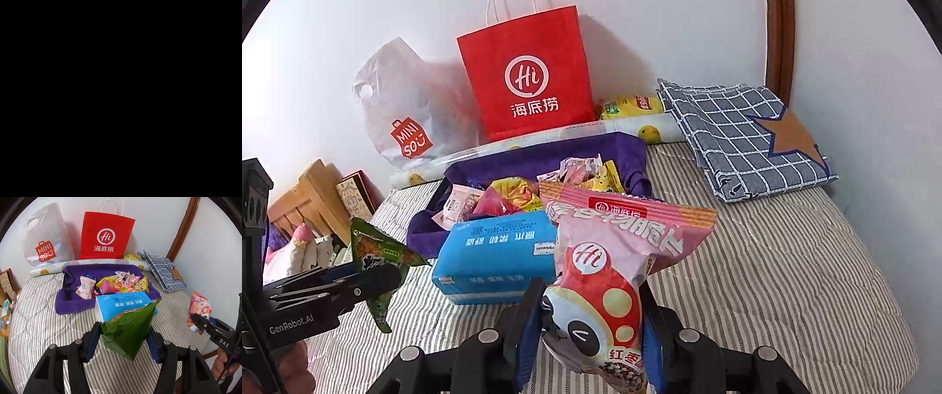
the green snack bag at pixel (128, 327)–the red paper bag at pixel (106, 234) distance:
418 millimetres
lens-to-green snack bag at pixel (128, 327) distance:
88 millimetres
the red paper bag at pixel (106, 234) range from camera:
342 millimetres
